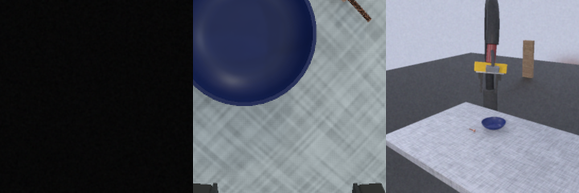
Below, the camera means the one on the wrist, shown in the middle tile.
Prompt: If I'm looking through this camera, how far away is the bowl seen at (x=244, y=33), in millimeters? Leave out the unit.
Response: 233

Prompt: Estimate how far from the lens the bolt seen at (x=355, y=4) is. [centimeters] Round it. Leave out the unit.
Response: 24

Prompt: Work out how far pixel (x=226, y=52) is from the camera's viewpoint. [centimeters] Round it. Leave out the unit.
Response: 23

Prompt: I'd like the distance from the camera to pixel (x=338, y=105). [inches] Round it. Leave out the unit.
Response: 10

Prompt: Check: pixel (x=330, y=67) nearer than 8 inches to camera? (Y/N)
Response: N.

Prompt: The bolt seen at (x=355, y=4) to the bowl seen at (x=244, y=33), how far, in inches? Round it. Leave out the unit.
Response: 4

